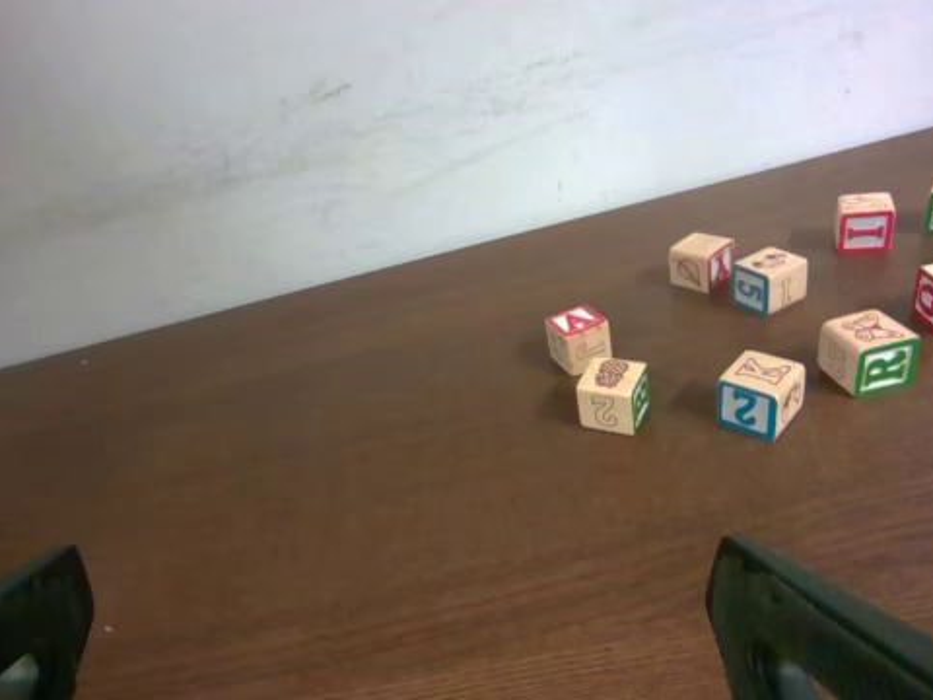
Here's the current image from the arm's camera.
From the hand's current position, the green block at <889, 362> is to the right.
In the pointing direction, the distance still to close between the jaws and the butterfly block at <762, 380> is 20.5 centimeters.
The green block at <889, 362> lies ahead of the gripper tips, along the gripper axis, by 21.2 centimeters.
The butterfly block at <762, 380> lies to the gripper's right.
